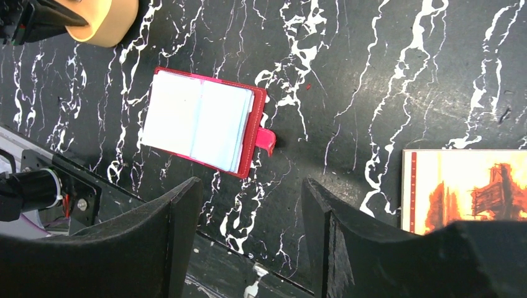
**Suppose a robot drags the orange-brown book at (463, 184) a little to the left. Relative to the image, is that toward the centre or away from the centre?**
toward the centre

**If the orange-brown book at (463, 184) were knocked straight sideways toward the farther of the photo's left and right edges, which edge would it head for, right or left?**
left

